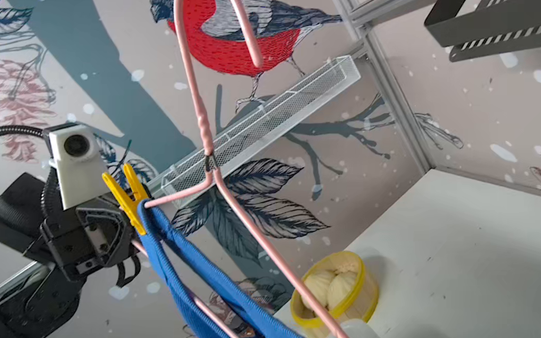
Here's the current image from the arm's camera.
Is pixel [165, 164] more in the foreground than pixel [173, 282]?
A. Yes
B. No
B. No
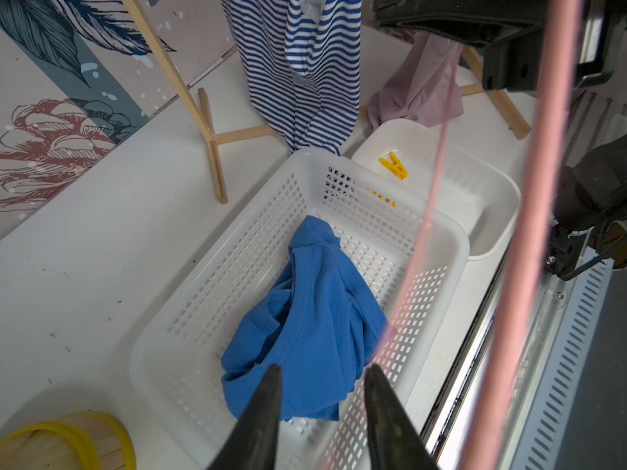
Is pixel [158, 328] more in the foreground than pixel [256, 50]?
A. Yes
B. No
A. Yes
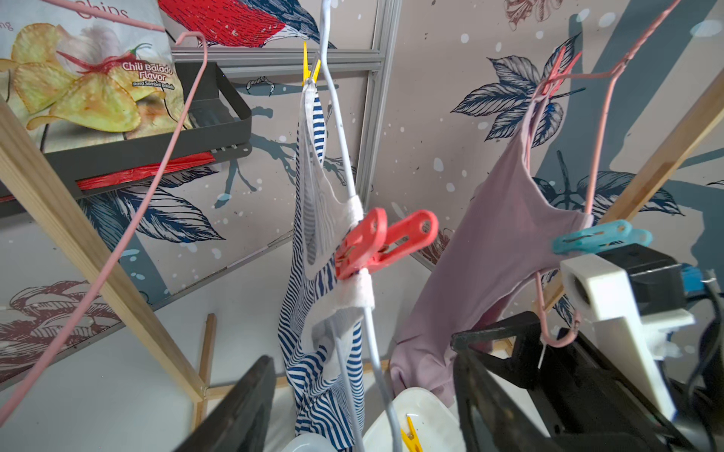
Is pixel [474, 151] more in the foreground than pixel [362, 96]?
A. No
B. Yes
B. Yes
